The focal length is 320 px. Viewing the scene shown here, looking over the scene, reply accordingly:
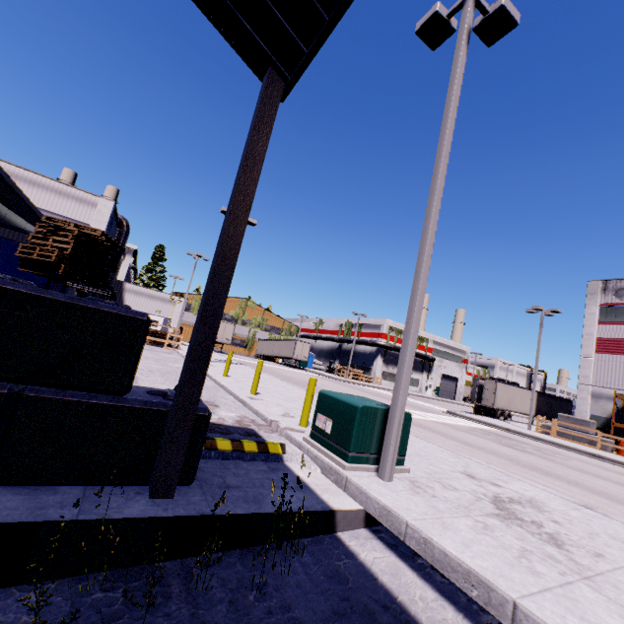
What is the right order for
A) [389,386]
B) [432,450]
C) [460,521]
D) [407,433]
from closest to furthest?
[460,521], [407,433], [432,450], [389,386]

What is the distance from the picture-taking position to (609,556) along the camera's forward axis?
4.16 metres

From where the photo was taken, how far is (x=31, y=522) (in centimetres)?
270

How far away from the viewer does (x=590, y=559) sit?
3.94 m

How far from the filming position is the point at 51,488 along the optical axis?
128 inches

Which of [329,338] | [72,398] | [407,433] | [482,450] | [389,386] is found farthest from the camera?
[329,338]

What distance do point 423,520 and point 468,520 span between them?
0.85 m

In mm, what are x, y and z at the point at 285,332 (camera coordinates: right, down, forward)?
(-5352, 4250, 62908)

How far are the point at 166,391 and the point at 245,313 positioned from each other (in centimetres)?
5557

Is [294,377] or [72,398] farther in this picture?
[294,377]

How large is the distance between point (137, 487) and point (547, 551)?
197 inches

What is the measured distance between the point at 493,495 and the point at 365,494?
2.82 metres

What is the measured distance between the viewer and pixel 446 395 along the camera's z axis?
2374 inches

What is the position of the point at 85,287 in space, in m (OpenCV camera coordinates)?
(-4.23, -0.45, 5.86)

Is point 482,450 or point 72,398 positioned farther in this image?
point 482,450

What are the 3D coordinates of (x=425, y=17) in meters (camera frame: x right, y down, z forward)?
(2.59, -6.73, 7.24)

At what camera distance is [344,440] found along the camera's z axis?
18.0 feet

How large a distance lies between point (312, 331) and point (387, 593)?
69.9 metres

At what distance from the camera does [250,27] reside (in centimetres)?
398

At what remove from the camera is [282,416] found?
8.38m

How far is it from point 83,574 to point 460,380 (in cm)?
6785

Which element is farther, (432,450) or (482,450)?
(482,450)

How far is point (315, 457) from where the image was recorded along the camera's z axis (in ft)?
18.8
